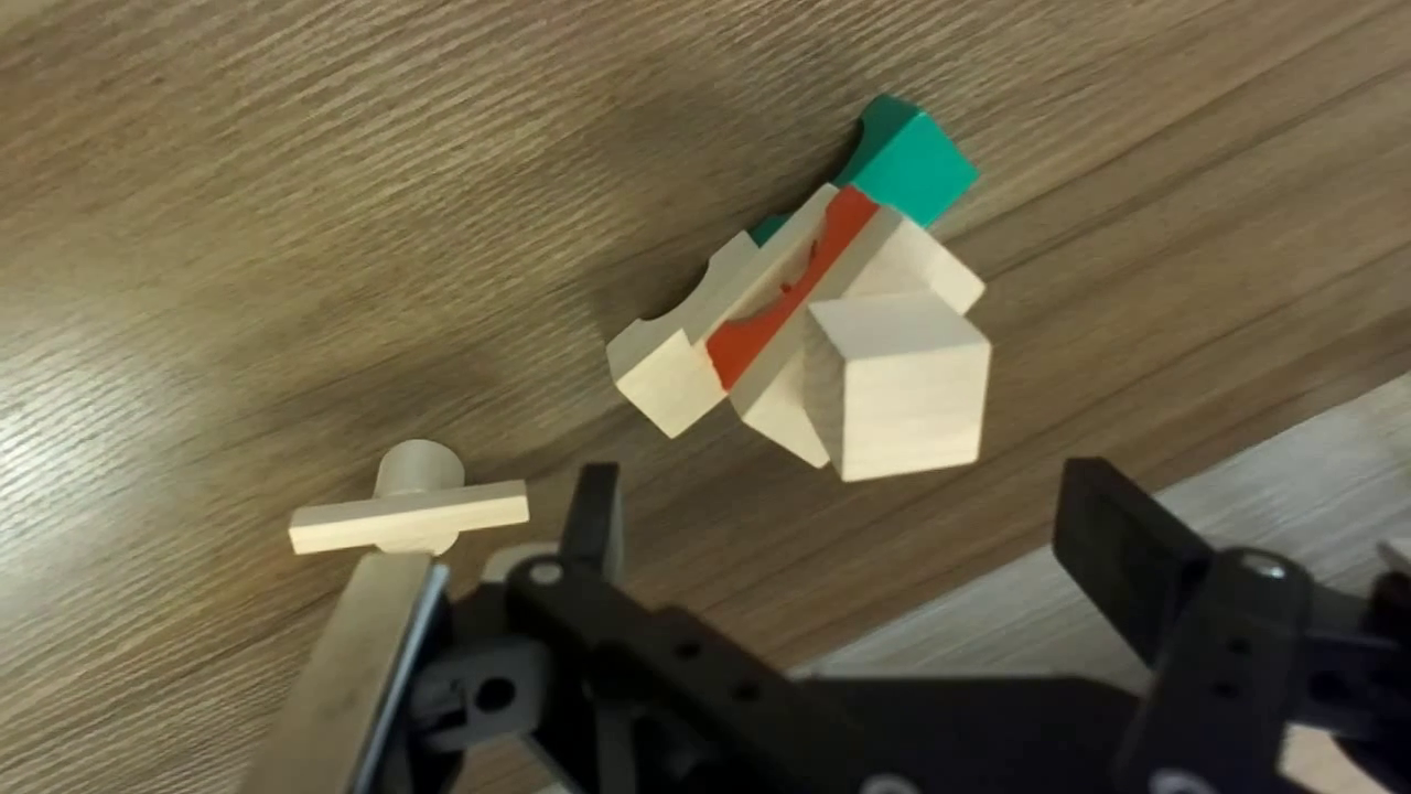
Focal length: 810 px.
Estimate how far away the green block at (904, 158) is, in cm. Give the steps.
Real size ≈ 3.5 cm
Edges: (861, 138), (966, 188)
Size in the image = √((966 - 861)² + (188 - 138)²) = 116 px
Depth = focal length × real size / size in the image = 810 × 3.5 / 116 = 24.4 cm
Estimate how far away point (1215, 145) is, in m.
0.288
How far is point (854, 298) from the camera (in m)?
0.188
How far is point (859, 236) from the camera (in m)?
0.196
